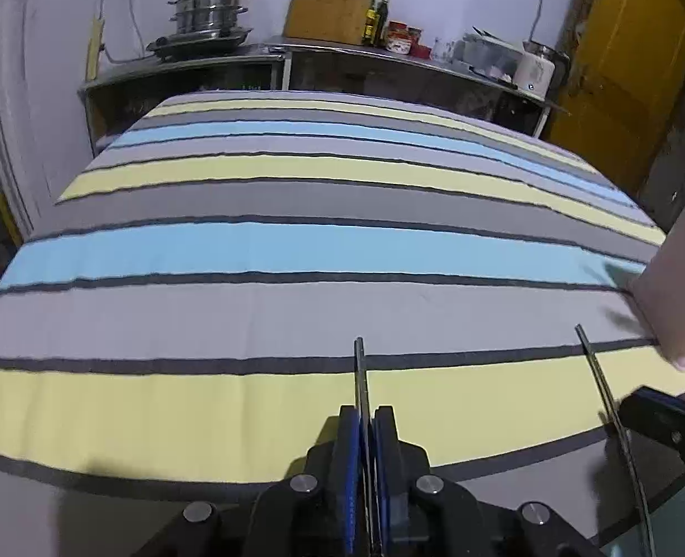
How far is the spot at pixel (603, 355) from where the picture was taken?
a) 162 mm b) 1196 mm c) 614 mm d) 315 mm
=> a
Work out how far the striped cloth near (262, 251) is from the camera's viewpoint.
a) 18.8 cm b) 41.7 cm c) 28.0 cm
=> a
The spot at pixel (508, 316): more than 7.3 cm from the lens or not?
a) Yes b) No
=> a
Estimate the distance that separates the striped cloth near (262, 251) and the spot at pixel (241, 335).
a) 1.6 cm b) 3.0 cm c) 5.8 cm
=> c
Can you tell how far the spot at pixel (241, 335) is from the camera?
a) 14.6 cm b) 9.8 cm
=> a
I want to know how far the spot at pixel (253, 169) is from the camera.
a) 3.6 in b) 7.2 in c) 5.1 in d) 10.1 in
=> d
